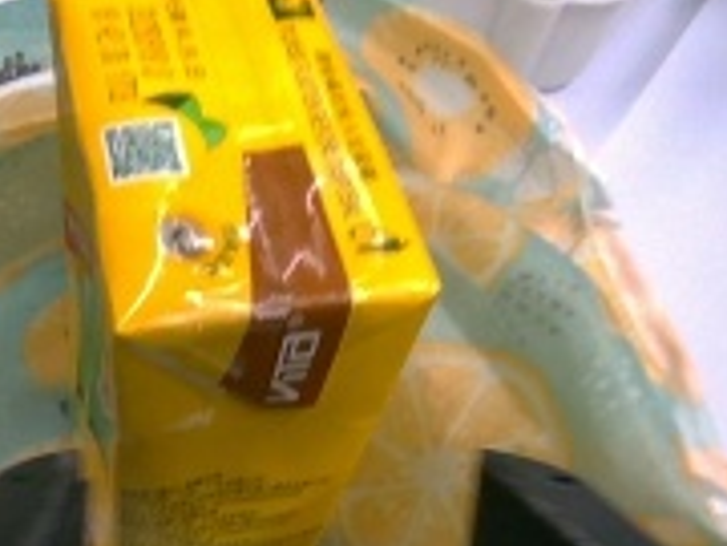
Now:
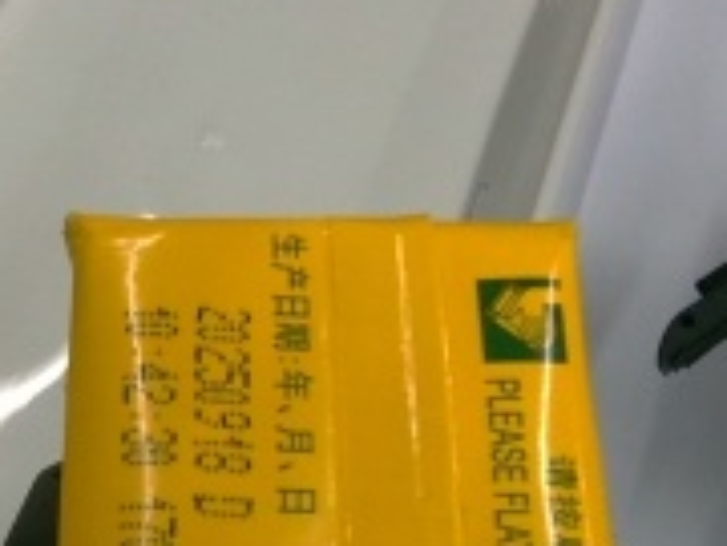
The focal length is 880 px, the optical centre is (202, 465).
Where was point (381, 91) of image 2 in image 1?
out of view
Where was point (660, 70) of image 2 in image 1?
out of view
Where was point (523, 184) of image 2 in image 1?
out of view
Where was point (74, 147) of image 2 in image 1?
out of view
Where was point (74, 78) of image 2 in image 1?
out of view
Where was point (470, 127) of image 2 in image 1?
out of view
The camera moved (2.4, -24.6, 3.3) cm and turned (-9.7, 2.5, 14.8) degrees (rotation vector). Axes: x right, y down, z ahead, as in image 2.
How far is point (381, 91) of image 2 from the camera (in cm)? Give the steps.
Same point in image 1: out of view, so can't triangulate
Depth by eye ≈ 29.6 cm
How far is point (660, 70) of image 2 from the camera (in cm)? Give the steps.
Same point in image 1: out of view, so can't triangulate
Depth by eye ≈ 29.9 cm
